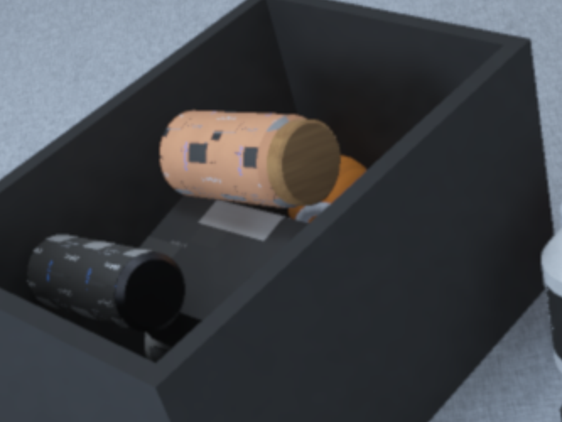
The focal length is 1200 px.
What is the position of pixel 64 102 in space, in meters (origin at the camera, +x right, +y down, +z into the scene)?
(-0.247, -0.124, 1.405)

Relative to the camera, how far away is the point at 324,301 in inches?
29.31

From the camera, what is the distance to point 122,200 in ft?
3.069

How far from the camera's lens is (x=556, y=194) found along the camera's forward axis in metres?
1.054

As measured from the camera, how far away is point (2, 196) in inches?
33.56

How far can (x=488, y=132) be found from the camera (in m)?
0.836

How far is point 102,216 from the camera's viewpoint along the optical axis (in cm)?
92.4

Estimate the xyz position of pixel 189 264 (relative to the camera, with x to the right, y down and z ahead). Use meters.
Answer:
(-0.065, 0.038, 0.856)

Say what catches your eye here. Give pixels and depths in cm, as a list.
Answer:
- jar (250, 157): 81.5 cm
- can (107, 282): 77.9 cm

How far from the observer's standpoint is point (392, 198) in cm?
77.0

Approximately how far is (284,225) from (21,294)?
0.204 m

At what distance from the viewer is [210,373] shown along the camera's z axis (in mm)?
681
